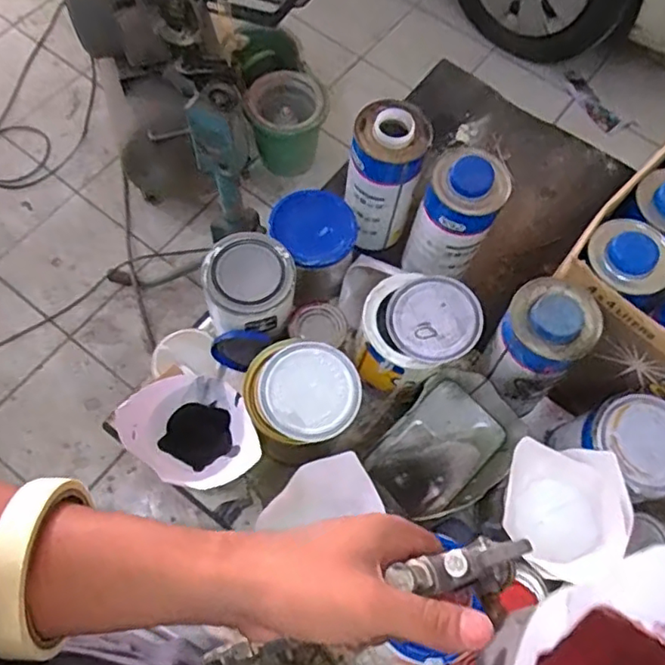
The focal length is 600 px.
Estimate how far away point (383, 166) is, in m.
0.669
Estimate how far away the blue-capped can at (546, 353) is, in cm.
63.4
